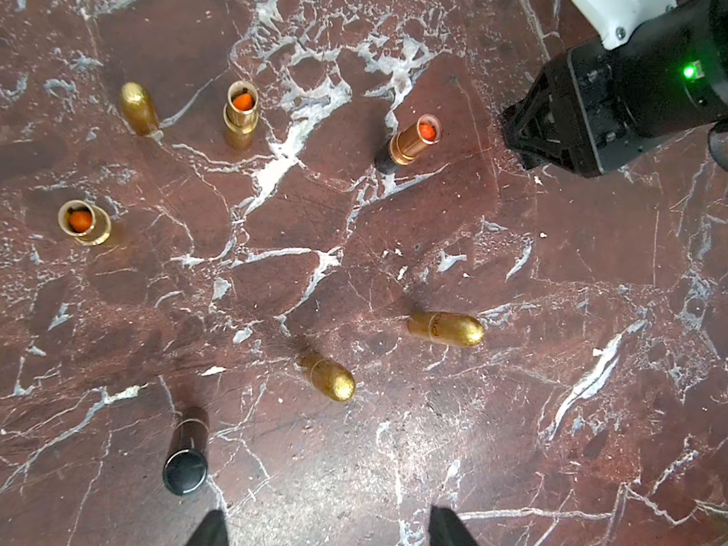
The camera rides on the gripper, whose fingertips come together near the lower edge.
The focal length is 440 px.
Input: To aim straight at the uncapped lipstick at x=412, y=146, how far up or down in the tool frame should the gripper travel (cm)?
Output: Up: 3.7 cm
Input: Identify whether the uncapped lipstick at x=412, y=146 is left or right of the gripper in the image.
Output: Right
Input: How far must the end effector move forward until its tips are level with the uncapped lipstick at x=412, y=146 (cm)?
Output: About 20.2 cm
